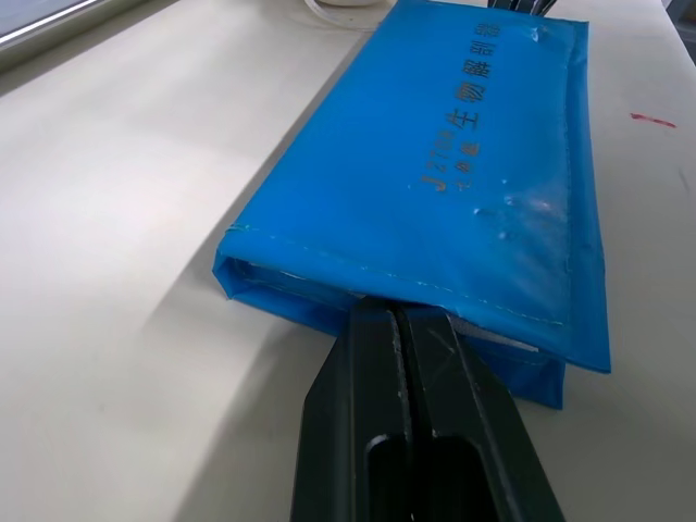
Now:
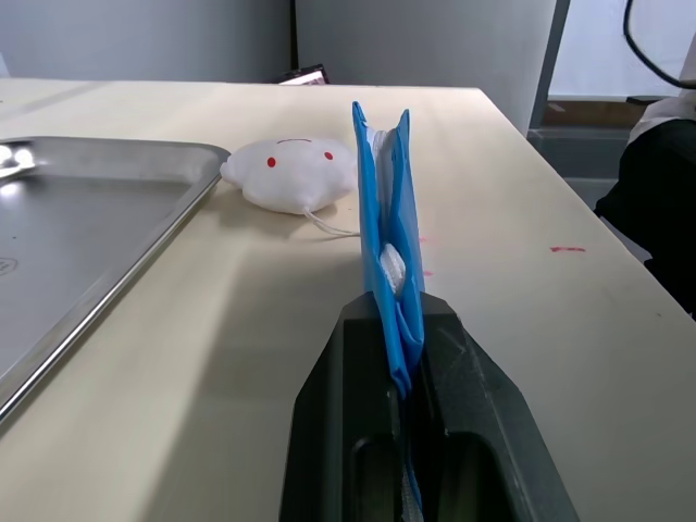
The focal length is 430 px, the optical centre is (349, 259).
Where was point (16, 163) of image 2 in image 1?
out of view
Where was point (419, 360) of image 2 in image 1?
on the gripper
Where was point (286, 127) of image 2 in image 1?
out of view
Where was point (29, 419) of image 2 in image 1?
out of view
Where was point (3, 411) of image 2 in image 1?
out of view
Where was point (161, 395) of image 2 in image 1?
[89, 149]
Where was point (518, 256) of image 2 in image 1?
hidden
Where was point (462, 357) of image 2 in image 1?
on the gripper
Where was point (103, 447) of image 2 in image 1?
[5, 184]
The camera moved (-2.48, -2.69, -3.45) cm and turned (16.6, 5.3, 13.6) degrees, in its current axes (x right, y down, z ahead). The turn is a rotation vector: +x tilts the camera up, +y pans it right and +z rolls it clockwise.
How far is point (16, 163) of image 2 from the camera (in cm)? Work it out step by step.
In image 1: out of view, so can't triangulate
Depth by eye ≈ 32.1 cm
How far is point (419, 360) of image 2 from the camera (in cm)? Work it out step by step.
In image 1: it moves with the camera, so can't triangulate
Depth by eye ≈ 6.8 cm
